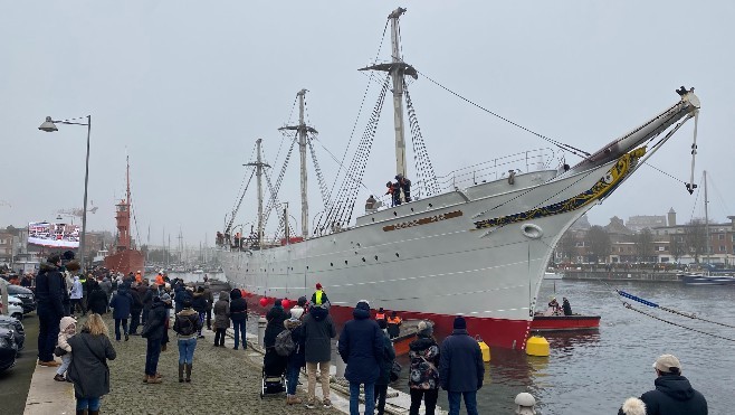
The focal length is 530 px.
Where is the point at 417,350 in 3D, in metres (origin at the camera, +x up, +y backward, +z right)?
(-1.99, -7.34, 0.69)

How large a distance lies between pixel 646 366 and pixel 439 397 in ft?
31.0

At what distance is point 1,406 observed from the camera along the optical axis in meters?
7.52

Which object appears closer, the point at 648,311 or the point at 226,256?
the point at 648,311

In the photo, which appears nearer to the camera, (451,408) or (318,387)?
(451,408)

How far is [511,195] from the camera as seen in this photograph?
58.1 ft

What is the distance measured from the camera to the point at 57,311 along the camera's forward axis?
30.4 feet

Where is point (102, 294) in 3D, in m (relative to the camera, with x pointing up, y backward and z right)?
(-1.86, -11.25, -5.67)

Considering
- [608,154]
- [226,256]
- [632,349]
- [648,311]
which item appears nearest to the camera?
[608,154]

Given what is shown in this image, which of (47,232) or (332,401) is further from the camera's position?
(47,232)

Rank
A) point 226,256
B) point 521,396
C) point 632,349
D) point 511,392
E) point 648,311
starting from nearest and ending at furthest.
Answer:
point 521,396 → point 511,392 → point 632,349 → point 648,311 → point 226,256

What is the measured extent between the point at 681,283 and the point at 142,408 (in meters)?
79.7

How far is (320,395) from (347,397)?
492 millimetres

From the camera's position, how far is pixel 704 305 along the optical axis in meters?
42.0

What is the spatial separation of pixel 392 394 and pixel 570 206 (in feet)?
33.6

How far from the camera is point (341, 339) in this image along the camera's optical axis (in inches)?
297

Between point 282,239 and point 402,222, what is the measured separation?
17141mm

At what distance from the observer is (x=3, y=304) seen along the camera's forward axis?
14039 millimetres

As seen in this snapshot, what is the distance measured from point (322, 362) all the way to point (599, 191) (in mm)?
12031

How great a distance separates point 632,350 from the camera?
2122 centimetres

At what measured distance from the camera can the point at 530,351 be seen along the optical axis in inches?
736

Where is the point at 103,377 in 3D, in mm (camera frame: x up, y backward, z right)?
(-2002, -6203, -3115)

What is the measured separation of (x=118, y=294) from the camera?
1444 centimetres
